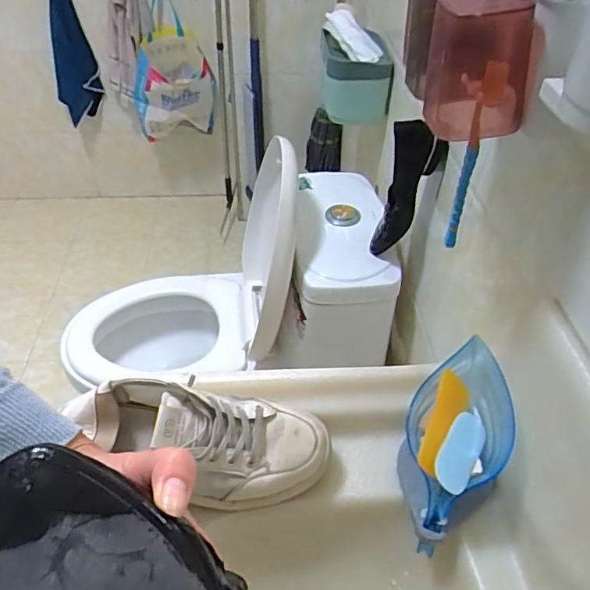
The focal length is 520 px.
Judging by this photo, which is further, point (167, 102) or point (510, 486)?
point (167, 102)

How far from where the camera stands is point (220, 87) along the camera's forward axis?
1867 millimetres

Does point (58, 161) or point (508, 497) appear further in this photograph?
point (58, 161)

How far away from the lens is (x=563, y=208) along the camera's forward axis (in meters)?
0.509

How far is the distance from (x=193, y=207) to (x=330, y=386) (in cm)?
187.9

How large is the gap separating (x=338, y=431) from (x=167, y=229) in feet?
5.947

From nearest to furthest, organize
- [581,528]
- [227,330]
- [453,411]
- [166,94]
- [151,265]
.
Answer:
[581,528] → [453,411] → [227,330] → [166,94] → [151,265]

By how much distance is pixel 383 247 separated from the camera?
3.013 ft

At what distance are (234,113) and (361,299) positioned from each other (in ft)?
4.127

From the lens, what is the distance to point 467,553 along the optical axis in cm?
46.6

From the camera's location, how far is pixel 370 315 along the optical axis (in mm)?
951

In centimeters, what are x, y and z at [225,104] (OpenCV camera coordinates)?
(-25.4, -69.5, 191.0)

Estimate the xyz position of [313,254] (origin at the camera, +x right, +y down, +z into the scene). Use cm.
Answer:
(3.3, -7.4, 95.2)

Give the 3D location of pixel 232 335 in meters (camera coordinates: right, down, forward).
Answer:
(-0.152, 0.099, 1.270)

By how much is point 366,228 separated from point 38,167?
170.7 cm

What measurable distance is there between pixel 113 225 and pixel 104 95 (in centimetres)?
51.7

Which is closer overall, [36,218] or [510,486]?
[510,486]

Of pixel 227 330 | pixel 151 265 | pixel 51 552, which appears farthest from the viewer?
pixel 151 265

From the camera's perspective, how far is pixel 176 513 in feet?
0.807

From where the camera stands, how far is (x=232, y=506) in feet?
1.551

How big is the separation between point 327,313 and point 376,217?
0.219 meters

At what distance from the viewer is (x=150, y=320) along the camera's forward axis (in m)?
1.292

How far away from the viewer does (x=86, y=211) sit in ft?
7.377
